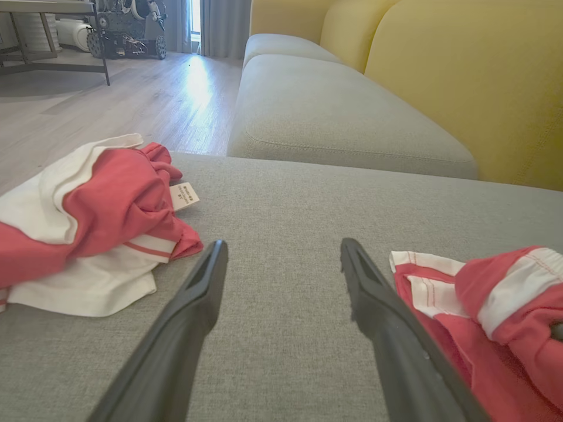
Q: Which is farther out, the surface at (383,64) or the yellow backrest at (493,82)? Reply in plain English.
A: The surface at (383,64).
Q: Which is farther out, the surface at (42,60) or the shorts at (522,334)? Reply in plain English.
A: The surface at (42,60).
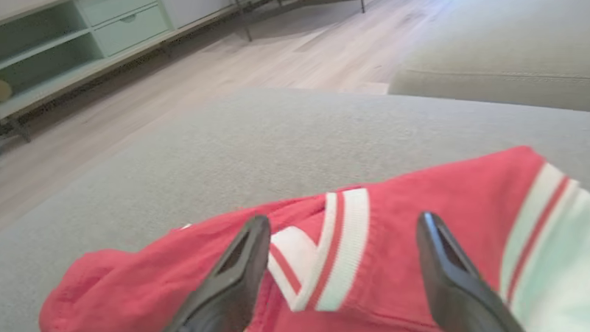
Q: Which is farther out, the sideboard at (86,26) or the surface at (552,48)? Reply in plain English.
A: The sideboard at (86,26).
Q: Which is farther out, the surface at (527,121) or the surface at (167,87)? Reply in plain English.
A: The surface at (167,87).
